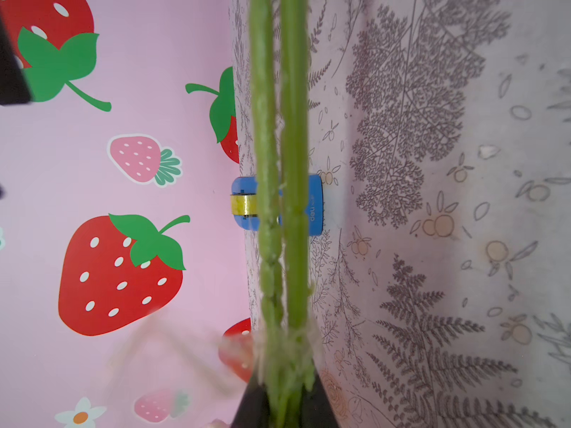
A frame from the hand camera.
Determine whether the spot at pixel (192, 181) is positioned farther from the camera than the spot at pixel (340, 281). yep
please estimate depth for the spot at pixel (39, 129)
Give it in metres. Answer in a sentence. The spot at pixel (39, 129) lies at roughly 0.308 meters from the camera.
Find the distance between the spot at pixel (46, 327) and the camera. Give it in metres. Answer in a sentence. In this image, the depth of the spot at pixel (46, 327) is roughly 0.329 meters.
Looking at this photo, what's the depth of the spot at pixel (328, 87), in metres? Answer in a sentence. The image puts the spot at pixel (328, 87) at a depth of 0.182 meters.
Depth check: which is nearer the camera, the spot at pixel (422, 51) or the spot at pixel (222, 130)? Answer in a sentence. The nearer to the camera, of the spot at pixel (422, 51) and the spot at pixel (222, 130), is the spot at pixel (422, 51).
